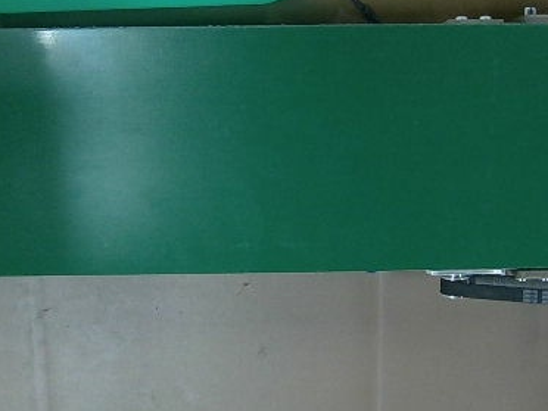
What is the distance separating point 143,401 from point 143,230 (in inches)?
6.57

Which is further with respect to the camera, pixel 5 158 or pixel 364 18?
pixel 364 18

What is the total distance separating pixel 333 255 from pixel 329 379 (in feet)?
0.450

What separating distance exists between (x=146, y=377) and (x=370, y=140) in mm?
256

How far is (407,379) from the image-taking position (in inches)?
19.96

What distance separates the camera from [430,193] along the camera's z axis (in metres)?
0.406

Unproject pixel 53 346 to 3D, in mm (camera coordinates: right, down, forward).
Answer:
(-161, 104, 525)

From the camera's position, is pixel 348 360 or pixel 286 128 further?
pixel 348 360

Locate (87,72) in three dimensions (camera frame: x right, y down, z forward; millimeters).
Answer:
(-108, -78, 413)

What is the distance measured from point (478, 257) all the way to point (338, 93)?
0.433 feet

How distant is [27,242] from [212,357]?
161 mm

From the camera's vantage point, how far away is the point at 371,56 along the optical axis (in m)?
0.396

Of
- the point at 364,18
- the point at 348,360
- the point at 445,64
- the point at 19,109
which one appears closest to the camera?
the point at 445,64

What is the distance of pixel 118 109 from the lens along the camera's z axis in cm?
41.5

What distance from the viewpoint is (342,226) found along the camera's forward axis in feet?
1.359

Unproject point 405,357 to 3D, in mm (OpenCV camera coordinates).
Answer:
(98, 114, 504)

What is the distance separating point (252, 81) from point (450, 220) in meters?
0.145

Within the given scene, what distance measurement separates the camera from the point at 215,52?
0.404 meters

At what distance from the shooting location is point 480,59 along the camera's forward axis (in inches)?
15.38

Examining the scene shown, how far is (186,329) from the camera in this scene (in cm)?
51.4

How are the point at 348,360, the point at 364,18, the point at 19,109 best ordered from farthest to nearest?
the point at 348,360
the point at 364,18
the point at 19,109

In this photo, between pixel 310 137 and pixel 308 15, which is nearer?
pixel 310 137

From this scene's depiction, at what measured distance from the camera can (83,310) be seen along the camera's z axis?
0.517m
